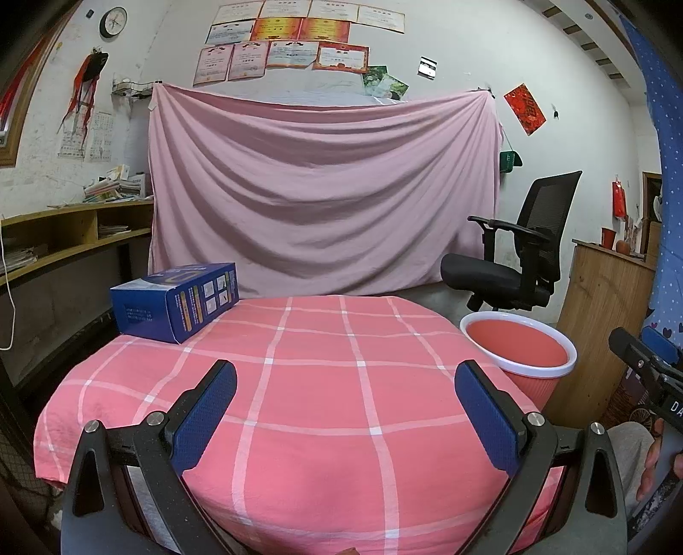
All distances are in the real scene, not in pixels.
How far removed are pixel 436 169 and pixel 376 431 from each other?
4.278ft

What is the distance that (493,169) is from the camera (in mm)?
1173

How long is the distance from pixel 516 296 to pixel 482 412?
845 millimetres

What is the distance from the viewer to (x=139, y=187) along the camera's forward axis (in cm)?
92.2

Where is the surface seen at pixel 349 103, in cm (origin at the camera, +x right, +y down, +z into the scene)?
(3.3, -91.1, 106.4)

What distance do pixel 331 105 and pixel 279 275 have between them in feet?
2.900

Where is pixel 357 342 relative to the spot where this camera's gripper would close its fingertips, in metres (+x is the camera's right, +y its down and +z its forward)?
(0.020, 0.041, 0.228)

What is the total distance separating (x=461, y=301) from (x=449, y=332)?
1161 millimetres

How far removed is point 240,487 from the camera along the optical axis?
13.1 centimetres

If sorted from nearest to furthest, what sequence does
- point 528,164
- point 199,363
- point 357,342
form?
point 199,363
point 357,342
point 528,164

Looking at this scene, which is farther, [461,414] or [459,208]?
[459,208]

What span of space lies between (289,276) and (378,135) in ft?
2.646

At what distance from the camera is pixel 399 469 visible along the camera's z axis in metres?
0.154

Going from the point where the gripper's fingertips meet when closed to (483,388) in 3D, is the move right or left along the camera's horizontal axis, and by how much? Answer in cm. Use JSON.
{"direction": "right", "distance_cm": 5.3}

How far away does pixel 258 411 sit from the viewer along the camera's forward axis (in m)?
0.209

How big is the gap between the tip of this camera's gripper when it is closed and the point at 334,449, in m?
0.100

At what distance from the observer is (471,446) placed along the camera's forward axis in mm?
168

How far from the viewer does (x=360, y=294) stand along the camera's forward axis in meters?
1.308

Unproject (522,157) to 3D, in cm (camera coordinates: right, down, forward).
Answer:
(114.9, -83.5, 123.6)

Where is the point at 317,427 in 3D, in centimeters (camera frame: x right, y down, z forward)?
(-2.1, 11.7, 19.7)

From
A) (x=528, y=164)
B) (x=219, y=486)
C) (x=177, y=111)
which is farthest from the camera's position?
(x=528, y=164)

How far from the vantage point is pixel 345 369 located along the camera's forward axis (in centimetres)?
28.1

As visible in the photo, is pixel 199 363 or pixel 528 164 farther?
pixel 528 164

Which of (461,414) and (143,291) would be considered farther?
(143,291)

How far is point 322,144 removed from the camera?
107.3cm

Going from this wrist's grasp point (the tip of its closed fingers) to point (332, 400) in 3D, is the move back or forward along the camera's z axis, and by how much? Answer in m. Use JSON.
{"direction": "forward", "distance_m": 0.103}

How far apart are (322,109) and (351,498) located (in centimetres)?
131.8
